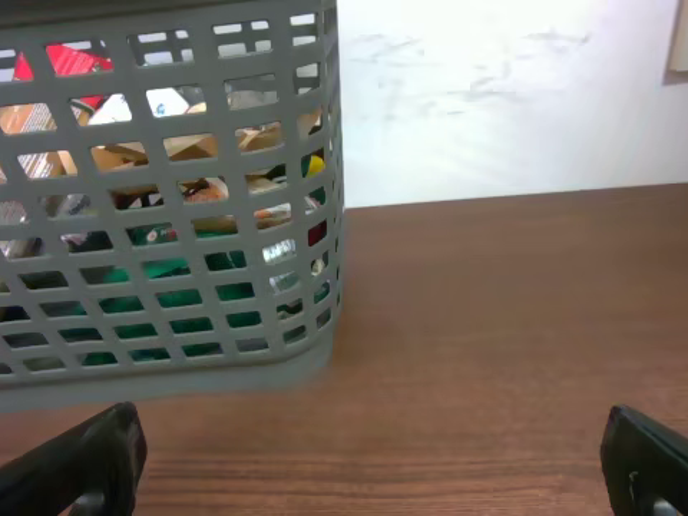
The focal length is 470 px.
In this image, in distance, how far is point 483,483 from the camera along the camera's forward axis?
260 millimetres

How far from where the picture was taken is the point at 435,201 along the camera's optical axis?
613 millimetres

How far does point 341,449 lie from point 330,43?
9.50 inches

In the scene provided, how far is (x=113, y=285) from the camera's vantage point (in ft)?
0.93

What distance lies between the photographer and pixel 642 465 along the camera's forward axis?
78 mm

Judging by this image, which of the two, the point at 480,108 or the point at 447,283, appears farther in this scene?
the point at 480,108

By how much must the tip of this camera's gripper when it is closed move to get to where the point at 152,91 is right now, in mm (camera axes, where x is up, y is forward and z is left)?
(111, 123, 93)

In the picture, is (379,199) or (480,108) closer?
(480,108)

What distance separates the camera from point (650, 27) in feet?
1.60

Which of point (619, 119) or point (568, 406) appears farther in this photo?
point (619, 119)

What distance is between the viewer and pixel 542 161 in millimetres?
576

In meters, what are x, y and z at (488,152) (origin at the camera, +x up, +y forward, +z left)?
(0.133, 0.577, -0.183)

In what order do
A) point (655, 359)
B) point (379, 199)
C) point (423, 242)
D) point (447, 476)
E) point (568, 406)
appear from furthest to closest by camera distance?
1. point (379, 199)
2. point (423, 242)
3. point (655, 359)
4. point (568, 406)
5. point (447, 476)

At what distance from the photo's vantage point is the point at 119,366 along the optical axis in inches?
13.07

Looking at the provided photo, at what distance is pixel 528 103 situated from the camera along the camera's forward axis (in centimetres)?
54.3

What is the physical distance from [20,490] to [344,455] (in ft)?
0.81

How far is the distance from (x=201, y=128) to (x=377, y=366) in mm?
215

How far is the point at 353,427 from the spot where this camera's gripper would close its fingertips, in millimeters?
226

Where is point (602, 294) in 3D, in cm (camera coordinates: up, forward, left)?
(-3.2, 39.2, -22.7)

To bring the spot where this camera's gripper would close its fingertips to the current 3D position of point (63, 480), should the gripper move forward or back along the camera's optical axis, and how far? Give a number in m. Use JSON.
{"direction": "back", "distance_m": 0.021}

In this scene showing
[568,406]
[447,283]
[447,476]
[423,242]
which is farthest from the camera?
[423,242]

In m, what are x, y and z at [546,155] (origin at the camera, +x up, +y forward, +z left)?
(0.130, 0.572, -0.258)

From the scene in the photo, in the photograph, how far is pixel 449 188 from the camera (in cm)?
60.7

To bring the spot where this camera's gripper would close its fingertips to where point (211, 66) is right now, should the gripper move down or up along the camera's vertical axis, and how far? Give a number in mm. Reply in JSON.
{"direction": "up", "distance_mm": 121}

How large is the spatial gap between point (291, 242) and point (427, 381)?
144 mm

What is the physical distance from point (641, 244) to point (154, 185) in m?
0.45

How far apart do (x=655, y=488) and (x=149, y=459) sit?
307 millimetres
